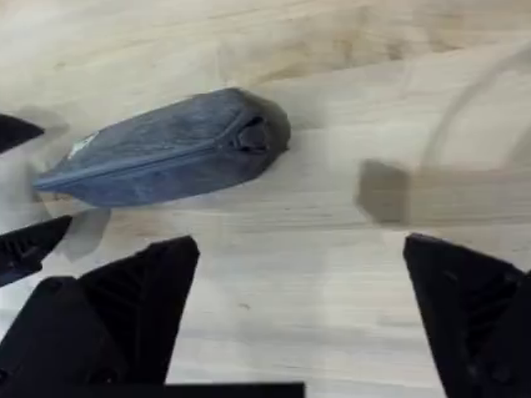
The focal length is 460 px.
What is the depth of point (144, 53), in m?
0.449
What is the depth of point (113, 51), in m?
0.462
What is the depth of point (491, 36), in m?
0.337
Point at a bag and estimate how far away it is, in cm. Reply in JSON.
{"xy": [201, 144], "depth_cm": 35.7}
